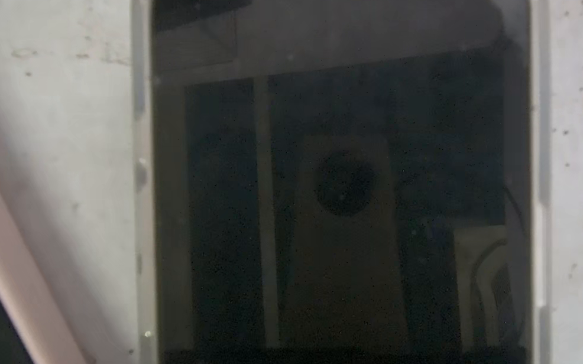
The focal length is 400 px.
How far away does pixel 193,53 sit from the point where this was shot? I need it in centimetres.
7.8
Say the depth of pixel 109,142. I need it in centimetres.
9.6
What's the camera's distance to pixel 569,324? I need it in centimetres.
10.1
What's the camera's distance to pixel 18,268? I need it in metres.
0.093
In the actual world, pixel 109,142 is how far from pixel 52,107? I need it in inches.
0.5
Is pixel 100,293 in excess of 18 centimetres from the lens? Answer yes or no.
No.
